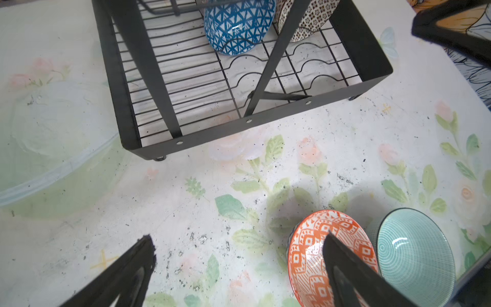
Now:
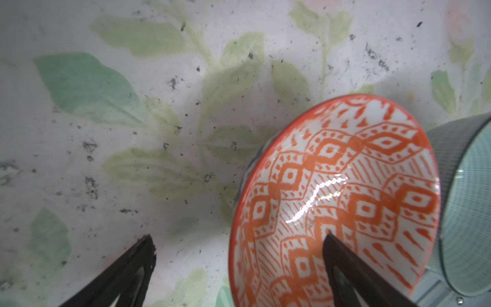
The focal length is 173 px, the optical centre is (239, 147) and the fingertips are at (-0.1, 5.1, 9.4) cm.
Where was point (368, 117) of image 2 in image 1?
[332, 215]
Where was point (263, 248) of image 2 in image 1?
[300, 278]
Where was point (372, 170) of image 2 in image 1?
[347, 237]
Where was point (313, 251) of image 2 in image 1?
[328, 285]
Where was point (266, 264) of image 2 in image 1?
[302, 286]
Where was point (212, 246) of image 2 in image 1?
[274, 279]
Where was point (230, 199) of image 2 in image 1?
[281, 254]
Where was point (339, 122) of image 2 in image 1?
[324, 217]
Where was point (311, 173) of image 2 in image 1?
[319, 240]
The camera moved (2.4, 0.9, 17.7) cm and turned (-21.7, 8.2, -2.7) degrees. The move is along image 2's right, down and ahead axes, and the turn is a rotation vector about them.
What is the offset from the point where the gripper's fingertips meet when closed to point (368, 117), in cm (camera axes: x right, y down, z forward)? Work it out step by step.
In image 1: (332, 215)
Lens distortion: small
Corrected for the turn = (332, 215) rotated by (21.7, -8.2, 2.7) degrees = (295, 148)
Parallax in x = 295 − 368 = -73 px
Pixels from centre = 295 − 239 = 56 px
Depth = (focal length × move right − pixels from centre × move ahead) ÷ parallax = (173 × 2.4 − 56 × 17.7) ÷ (-73) = (415.2 − 991.2) ÷ (-73) = -576 ÷ (-73) = 7.9 cm
Right of the camera = (x − centre x) × depth ÷ focal length = (368 − 239) × 7.9 ÷ 173 = 5.9 cm
Down from the camera = (y − centre y) × depth ÷ focal length = (117 − 147) × 7.9 ÷ 173 = -1.4 cm
Offset = (right, down, depth) − fingertips = (5.9, -1.4, 7.9) − (-0.1, 5.1, 9.4) = (6.0, -6.5, -1.5) cm
If I closed now, would that point be between the fingertips? no
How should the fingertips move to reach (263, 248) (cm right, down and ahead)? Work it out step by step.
In image 1: (300, 278)
Lens distortion: small, but non-square pixels can throw off triangulation
Depth ≈ 10.8 cm
Right of the camera ≈ 1.5 cm
Down from the camera ≈ 5.9 cm
Offset = (right, down, depth) − fingertips = (1.5, 5.9, 10.8) − (-0.1, 5.1, 9.4) = (1.6, 0.8, 1.4) cm
If I closed now, would that point be between the fingertips? maybe
